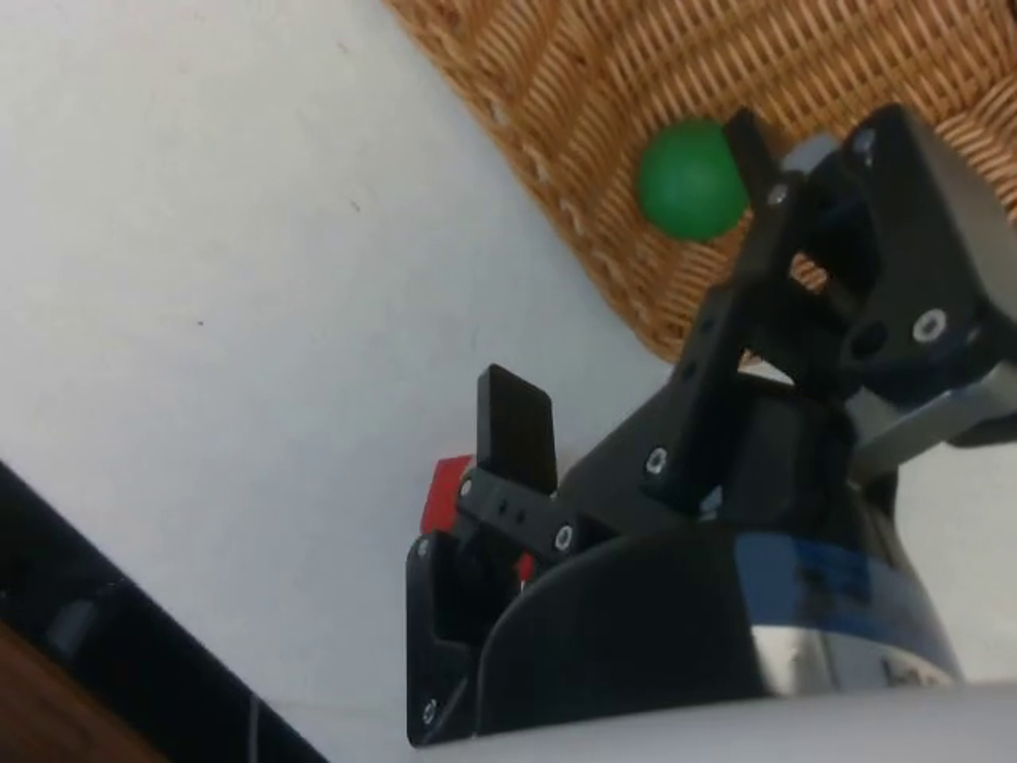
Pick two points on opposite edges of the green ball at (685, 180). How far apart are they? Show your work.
True size ≈ 4.3 cm
Edges: (665, 129), (708, 237)
Apparent size = √((708 − 665)² + (237 − 129)²) = 116 px
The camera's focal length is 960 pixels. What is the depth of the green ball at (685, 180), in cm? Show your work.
Distance from the camera = focal length × true size / apparent size = 960 × 4.3 / 116 = 35.6 cm
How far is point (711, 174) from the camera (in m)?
0.352
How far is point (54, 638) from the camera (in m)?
0.797
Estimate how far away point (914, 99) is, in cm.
35.3
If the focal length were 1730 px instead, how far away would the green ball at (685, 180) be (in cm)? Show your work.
Distance from the camera = focal length × true size / apparent size = 1730 × 4.3 / 116 = 64.1 cm
